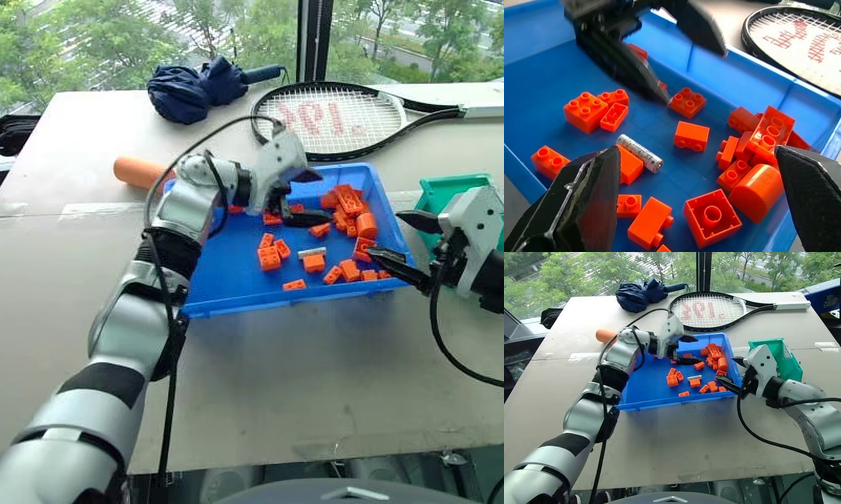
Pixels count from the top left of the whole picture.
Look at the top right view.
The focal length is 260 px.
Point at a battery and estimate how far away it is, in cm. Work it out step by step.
Position in the image: (639, 153)
Edge pixels: (618, 137), (660, 168)
Apparent size = sqrt((660 - 618)**2 + (168 - 137)**2) = 52 px
Actual size ~ 4.6 cm
Distance = focal length * actual size / apparent size = 260 * 4.6 / 52 = 23.0 cm
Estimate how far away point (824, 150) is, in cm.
19.2
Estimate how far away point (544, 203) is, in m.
0.063
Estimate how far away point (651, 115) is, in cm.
27.1
